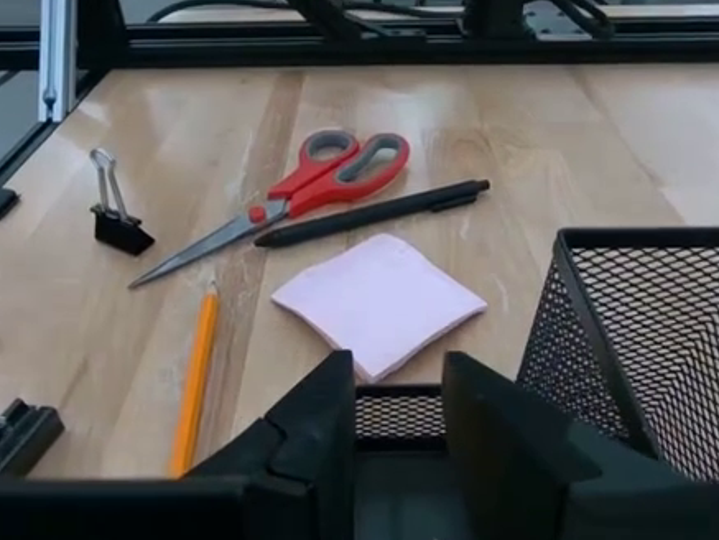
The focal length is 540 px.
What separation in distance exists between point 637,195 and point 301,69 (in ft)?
0.989

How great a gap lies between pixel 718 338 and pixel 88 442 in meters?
0.214

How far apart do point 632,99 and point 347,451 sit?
0.438 metres

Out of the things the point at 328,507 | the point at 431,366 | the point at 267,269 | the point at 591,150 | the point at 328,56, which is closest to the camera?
the point at 328,507

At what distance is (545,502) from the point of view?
6.1 centimetres

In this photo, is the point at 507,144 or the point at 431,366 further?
the point at 507,144

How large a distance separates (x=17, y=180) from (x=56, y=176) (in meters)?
0.025

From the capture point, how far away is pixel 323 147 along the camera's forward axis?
0.369 metres

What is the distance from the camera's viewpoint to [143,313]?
0.825 ft

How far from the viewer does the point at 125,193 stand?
0.331m

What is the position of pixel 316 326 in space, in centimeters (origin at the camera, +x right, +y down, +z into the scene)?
(-1.9, 2.5, 23.5)

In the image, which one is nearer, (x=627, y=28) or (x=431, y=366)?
(x=431, y=366)

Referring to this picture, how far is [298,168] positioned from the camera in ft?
1.105

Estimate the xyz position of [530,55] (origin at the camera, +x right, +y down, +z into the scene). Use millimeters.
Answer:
(153, -192, 483)

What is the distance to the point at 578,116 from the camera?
0.408m

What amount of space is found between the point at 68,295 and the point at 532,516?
25.8 centimetres

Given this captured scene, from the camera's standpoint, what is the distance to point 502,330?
243 millimetres

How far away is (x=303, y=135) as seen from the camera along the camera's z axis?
0.386 meters

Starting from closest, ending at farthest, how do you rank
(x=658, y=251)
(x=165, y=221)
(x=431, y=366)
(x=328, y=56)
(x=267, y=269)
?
(x=658, y=251), (x=431, y=366), (x=267, y=269), (x=165, y=221), (x=328, y=56)

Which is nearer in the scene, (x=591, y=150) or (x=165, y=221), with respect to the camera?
(x=165, y=221)

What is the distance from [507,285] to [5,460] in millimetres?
222

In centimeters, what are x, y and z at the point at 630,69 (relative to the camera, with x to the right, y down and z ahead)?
(23.9, -17.6, 47.7)

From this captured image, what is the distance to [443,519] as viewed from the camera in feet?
0.581
